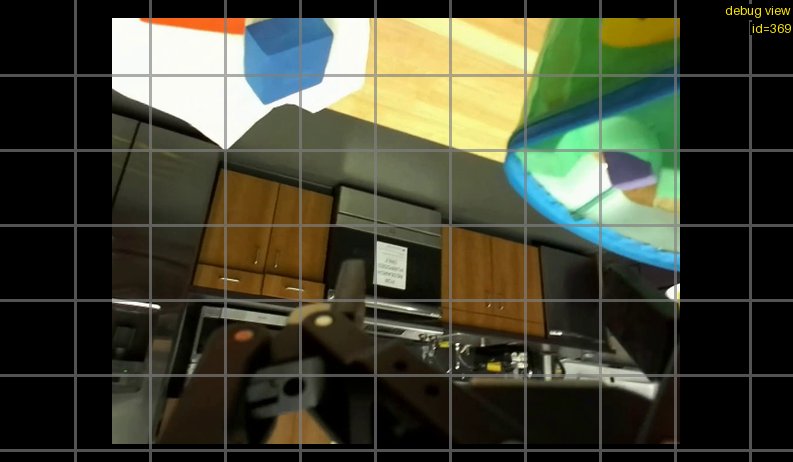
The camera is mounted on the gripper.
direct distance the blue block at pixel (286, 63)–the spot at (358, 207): 2.29 metres
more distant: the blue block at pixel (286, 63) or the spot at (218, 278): the spot at (218, 278)
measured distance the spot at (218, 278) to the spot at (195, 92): 2.05 metres
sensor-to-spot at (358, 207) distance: 2.70 metres
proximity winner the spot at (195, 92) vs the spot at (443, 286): the spot at (195, 92)
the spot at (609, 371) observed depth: 3.29 metres
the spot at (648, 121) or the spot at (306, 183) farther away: the spot at (306, 183)
